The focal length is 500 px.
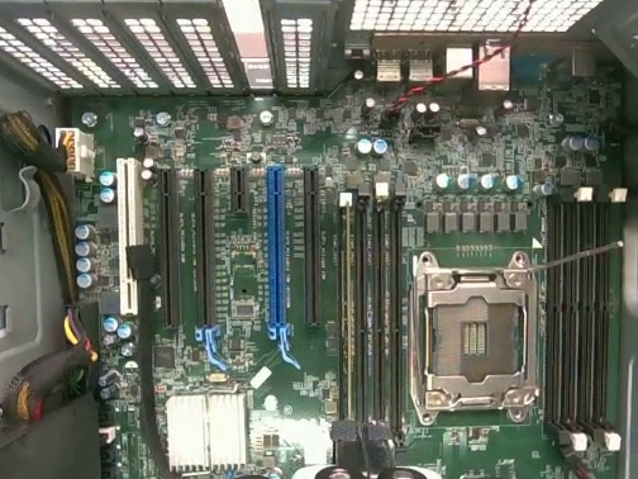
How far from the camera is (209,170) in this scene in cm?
28.9

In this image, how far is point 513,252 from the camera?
11.64 inches

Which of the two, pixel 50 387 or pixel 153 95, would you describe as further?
pixel 153 95

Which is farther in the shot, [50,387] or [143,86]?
[143,86]

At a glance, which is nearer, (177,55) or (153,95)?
(177,55)

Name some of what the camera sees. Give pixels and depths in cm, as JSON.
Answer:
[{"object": "motherboard", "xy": [303, 341], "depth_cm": 29.1}, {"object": "ram", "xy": [366, 328], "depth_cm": 29.1}, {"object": "CPU socket", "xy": [475, 333], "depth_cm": 29.2}]

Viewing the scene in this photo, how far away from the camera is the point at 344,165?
0.964 feet

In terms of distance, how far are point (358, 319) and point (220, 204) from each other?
0.10 meters

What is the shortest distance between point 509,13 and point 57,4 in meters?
0.19

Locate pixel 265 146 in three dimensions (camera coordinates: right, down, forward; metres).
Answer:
(-0.031, -0.054, 0.293)

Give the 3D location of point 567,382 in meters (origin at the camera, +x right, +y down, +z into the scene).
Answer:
(0.149, 0.085, 0.290)

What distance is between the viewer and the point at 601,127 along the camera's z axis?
11.80 inches

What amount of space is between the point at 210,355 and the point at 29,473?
3.94 inches

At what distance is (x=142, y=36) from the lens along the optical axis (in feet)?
0.70

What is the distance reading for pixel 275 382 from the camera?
29.0 centimetres

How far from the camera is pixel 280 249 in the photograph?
0.28 metres

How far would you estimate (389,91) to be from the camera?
294 mm

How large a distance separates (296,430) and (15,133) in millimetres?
210
